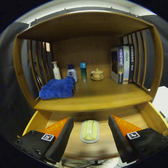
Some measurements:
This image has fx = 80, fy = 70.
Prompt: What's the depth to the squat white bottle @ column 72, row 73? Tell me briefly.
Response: 487 mm or so.

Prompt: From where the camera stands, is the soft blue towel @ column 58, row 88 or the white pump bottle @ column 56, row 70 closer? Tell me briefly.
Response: I'd say the soft blue towel.

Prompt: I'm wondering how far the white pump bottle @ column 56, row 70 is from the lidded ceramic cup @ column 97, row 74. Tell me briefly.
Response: Just about 277 mm.

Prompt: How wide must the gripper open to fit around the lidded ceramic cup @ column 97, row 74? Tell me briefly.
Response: It's about 80 mm across.

